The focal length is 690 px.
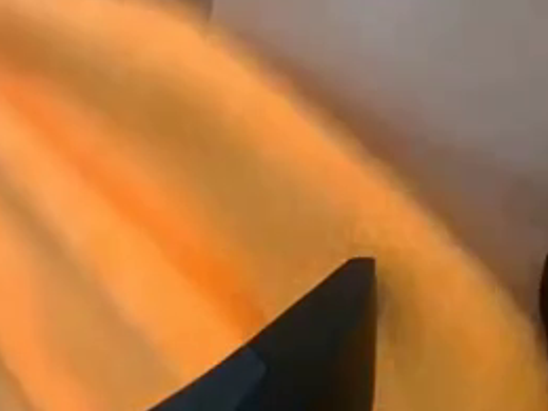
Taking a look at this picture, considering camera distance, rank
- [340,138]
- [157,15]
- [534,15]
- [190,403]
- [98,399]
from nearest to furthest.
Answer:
[190,403] < [534,15] < [340,138] < [157,15] < [98,399]

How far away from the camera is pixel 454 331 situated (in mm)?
109

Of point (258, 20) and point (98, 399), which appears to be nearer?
point (258, 20)

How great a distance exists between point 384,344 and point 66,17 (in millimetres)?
99

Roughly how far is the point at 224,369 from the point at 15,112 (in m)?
0.127

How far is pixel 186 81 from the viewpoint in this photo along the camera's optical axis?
5.38 inches

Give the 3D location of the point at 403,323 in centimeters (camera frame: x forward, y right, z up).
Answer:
(11.5, 2.2, -2.0)

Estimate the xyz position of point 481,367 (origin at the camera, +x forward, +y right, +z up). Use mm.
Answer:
(107, 34, -26)

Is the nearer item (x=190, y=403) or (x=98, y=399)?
(x=190, y=403)

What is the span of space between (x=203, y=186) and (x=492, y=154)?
0.063 meters

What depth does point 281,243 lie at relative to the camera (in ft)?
0.434

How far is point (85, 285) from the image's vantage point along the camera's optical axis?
0.180 m

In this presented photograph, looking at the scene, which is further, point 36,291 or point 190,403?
point 36,291

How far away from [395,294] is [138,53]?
0.237 ft

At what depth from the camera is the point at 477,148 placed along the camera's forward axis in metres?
0.105

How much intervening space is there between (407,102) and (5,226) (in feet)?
0.431

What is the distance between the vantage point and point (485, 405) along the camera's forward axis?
4.25 inches

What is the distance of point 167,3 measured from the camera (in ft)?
0.479

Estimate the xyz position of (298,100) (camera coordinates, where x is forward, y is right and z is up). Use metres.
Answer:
(0.127, 0.005, 0.020)

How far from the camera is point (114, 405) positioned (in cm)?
17.9

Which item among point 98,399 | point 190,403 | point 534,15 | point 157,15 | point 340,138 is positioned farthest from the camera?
point 98,399

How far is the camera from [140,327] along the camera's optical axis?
0.537ft
